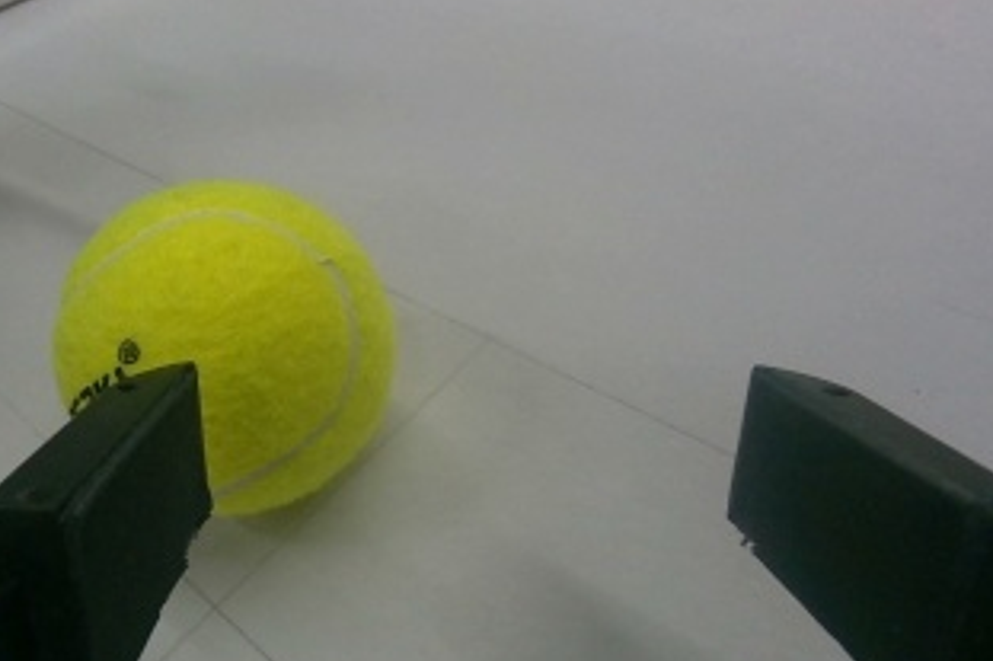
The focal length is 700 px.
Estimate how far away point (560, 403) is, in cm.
16.5
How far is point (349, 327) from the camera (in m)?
0.13
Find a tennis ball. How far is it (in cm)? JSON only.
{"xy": [225, 282], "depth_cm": 11.6}
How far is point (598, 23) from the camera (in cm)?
30.6
